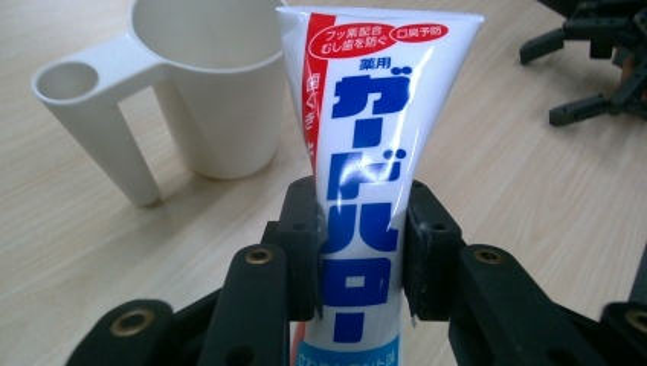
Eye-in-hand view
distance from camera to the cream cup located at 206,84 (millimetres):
145
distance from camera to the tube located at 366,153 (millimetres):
83
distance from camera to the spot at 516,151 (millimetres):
286
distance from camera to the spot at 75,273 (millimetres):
178
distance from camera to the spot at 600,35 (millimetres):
307
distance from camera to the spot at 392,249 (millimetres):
85
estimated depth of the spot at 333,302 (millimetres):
86
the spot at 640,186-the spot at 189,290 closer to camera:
spot at 189,290
